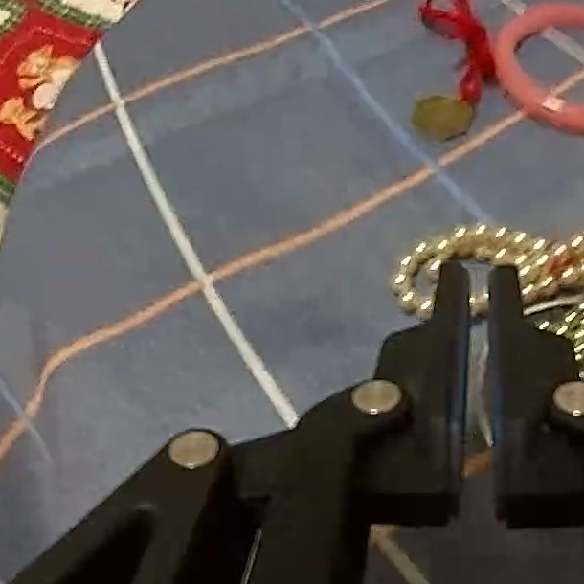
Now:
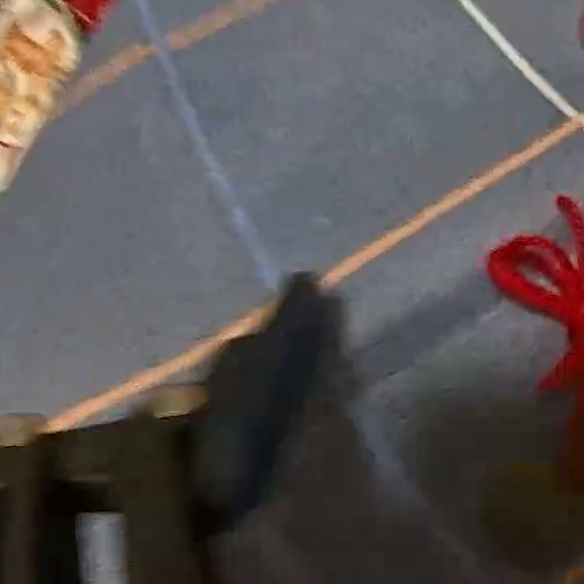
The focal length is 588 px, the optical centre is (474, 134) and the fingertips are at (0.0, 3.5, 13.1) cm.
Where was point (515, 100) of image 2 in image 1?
out of view
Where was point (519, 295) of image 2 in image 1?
[437, 26]
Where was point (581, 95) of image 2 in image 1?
out of view
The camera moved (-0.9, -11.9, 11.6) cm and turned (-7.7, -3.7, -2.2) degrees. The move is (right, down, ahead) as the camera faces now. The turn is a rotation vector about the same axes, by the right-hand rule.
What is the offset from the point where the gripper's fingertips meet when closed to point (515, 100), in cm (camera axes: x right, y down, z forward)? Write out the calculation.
Same point in image 1: out of view, so can't triangulate
Estimated depth ~ 16.4 cm
Right of the camera = (x - centre x) * depth / focal length = (515 - 474) * 16.4 / 588 = 1.1 cm
Down from the camera = (y - centre y) * depth / focal length = (100 - 134) * 16.4 / 588 = -0.9 cm
Offset = (right, down, depth) - fingertips = (1.1, -0.9, 16.4) - (0.0, 3.5, 13.1) = (1.1, -4.4, 3.3) cm
Between the fingers? no
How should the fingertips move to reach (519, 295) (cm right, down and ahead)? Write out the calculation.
Same point in image 1: (437, 26)
Lens distortion: small
Without the rotation = (437, 26) rotated by (7.7, 3.7, 2.2) degrees = (480, -59)
Disparity in y = -59 - 295 = -354 px
Pixels from centre = -59 - 134 = -193 px
Depth = (focal length * move down - pixels from centre * move ahead) / disparity = (588 * (-11.9) - (-193) * 11.6) / (-354) = (-6997.2 - (-2238.8)) / (-354) = -4758.4 / (-354) = 13.4 cm
Right of the camera ~ 1.1 cm
Down from the camera ~ 3.8 cm
Offset = (right, down, depth) - fingertips = (1.1, 3.8, 13.4) - (0.0, 3.5, 13.1) = (1.1, 0.3, 0.3) cm
Between the fingers? yes
